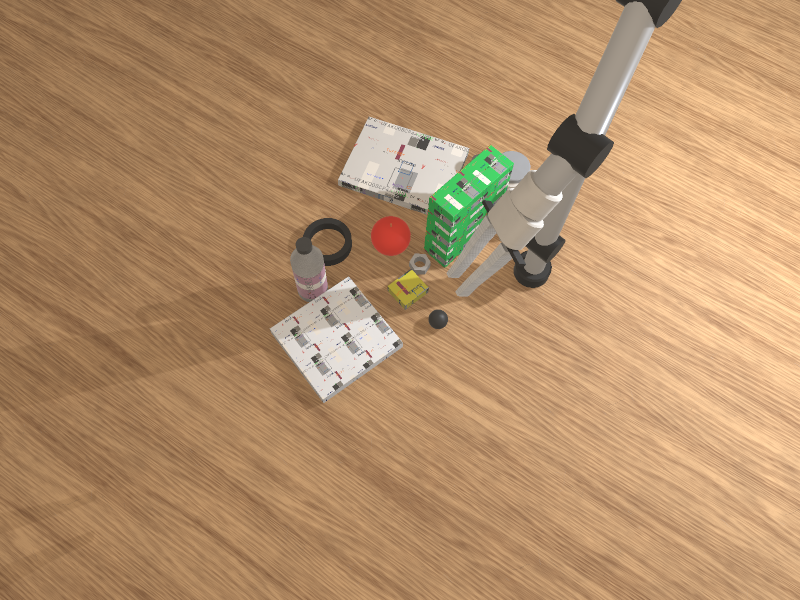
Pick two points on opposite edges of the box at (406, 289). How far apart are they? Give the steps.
Real size ≈ 6.7 cm
Edges: (395, 298), (420, 279)
Apparent size = √((420 − 395)² + (298 − 279)²) = 31 px
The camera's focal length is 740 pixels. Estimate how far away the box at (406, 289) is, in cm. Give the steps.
Depth = focal length × real size / apparent size = 740 × 6.7 / 31 = 159.9 cm
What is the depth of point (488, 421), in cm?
141.0
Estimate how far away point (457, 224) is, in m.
1.406
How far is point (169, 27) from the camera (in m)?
1.807
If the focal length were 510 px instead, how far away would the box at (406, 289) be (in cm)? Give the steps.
Depth = focal length × real size / apparent size = 510 × 6.7 / 31 = 110.2 cm
